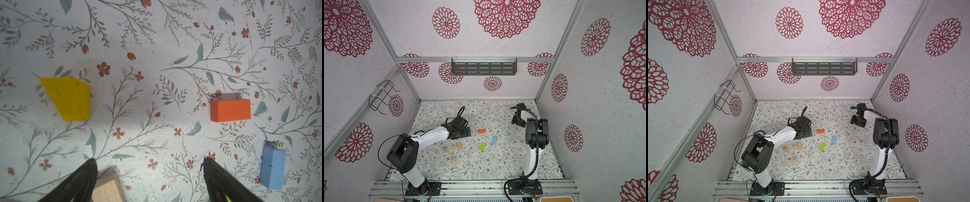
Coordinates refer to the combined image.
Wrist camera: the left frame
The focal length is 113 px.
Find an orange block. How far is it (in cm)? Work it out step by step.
Pixel: (229, 110)
Edges: (210, 111), (250, 110)
Size in the image = sqrt((250 - 210)^2 + (111 - 110)^2) = 40 px
True size ≈ 6.3 cm
Distance = focal length * true size / size in the image = 113 * 6.3 / 40 = 17.8 cm
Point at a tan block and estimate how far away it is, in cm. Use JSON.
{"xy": [106, 190], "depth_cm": 13.2}
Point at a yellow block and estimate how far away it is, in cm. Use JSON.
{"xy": [67, 99], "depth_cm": 11.5}
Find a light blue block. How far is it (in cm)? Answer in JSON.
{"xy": [272, 167], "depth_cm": 18.5}
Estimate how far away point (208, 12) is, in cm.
17.8
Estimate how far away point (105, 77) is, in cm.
14.6
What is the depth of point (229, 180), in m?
0.067
